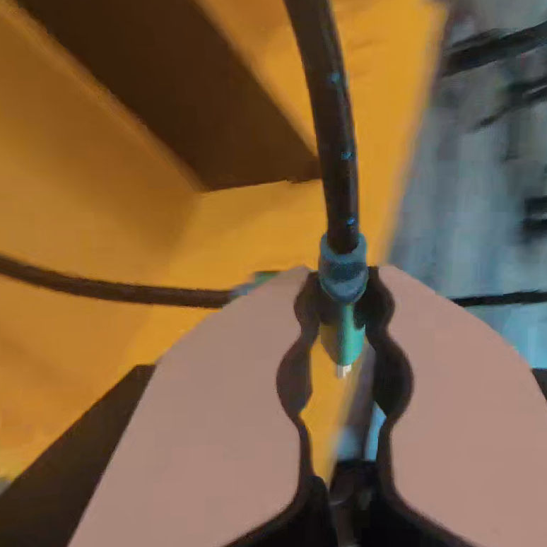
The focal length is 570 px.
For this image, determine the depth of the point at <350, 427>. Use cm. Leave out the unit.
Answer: 157.3
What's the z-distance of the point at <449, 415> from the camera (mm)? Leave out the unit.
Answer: 82
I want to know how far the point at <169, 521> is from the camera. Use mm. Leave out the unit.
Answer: 70
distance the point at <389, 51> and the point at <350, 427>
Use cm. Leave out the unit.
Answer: 141.4
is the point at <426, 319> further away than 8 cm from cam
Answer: yes
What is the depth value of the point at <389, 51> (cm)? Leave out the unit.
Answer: 28.3
